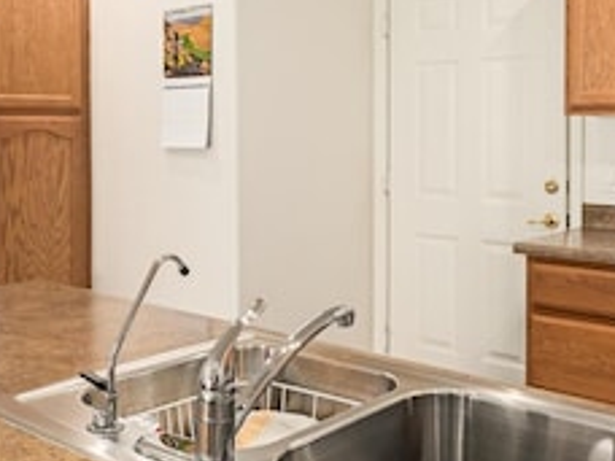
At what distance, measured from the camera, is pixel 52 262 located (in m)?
4.03

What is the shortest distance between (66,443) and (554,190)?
9.45ft

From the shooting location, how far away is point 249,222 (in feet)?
11.7

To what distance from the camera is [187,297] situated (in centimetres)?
377

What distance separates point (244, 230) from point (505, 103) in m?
1.31

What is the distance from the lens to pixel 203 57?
11.7 ft

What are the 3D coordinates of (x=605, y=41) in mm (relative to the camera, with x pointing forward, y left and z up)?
(3106, -1130, 722)

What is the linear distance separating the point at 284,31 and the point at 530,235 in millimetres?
1418

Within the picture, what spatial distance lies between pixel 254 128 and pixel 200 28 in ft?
1.62

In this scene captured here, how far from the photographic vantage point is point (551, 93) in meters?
3.60

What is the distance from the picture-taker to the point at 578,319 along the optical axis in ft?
9.75

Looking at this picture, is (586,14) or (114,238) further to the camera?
(114,238)

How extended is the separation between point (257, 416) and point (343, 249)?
2614 millimetres

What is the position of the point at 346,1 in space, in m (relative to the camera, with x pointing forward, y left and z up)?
(3.98, -0.19, 1.13)

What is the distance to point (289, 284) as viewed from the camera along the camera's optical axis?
380 cm

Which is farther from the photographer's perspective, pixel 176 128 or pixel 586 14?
pixel 176 128

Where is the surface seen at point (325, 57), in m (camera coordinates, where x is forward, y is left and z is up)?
(3.89, -0.08, 0.83)

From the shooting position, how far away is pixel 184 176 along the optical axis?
3726 mm

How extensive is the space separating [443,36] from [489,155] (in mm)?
614

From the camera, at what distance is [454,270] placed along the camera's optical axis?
4.02m
